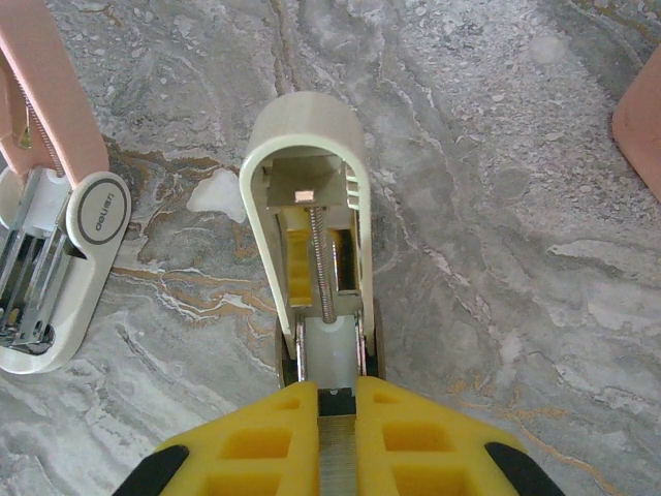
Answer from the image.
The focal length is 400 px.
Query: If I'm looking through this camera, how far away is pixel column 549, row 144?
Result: Around 13.4 cm
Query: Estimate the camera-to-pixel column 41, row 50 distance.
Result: Around 9.5 cm
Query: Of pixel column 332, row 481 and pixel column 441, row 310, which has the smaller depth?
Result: Pixel column 332, row 481
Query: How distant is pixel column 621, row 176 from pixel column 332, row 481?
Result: Around 12.7 cm
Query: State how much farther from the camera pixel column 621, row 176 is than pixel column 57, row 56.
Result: Around 3.0 cm
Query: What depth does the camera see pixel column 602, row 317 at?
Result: Around 11.9 cm
